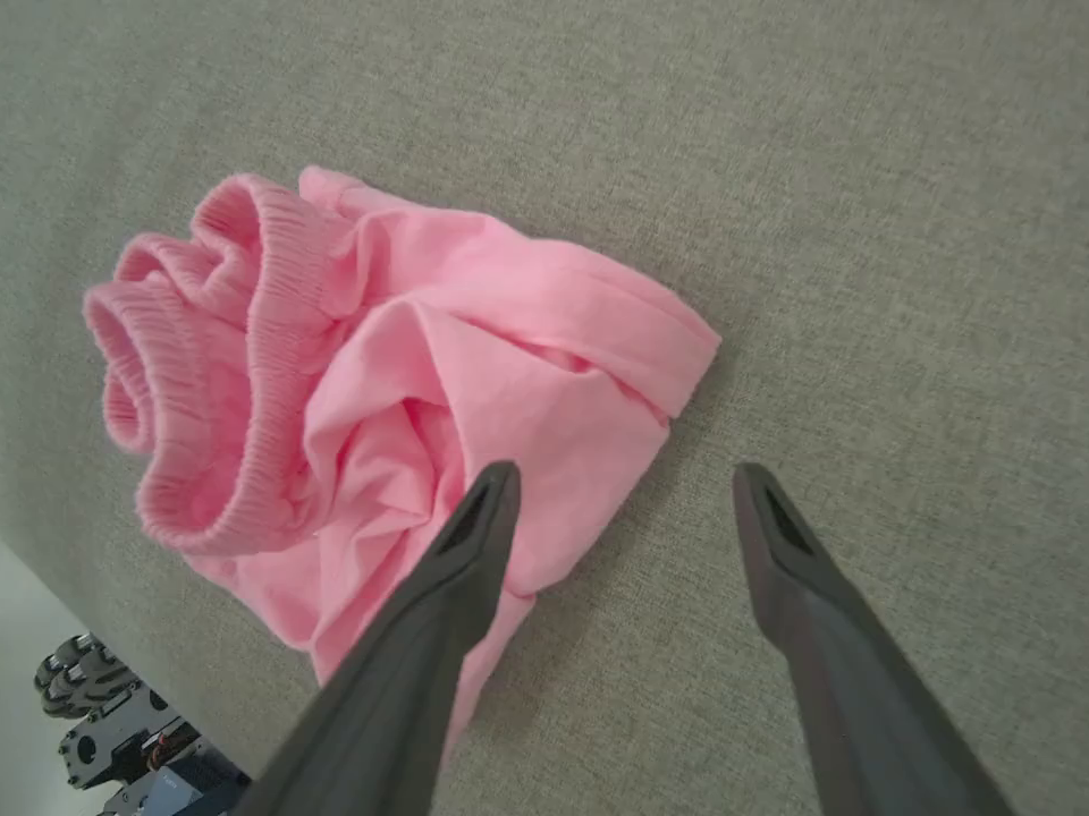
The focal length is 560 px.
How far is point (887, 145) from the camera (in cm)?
17.7
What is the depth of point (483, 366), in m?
0.135
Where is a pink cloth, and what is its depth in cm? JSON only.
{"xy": [361, 343], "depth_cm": 14.0}
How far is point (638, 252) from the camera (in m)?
0.187
